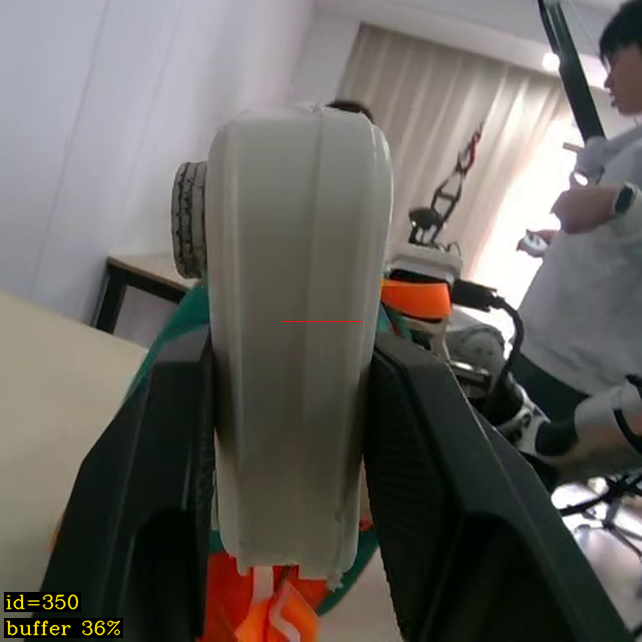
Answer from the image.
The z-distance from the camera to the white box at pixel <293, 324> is 8 centimeters.
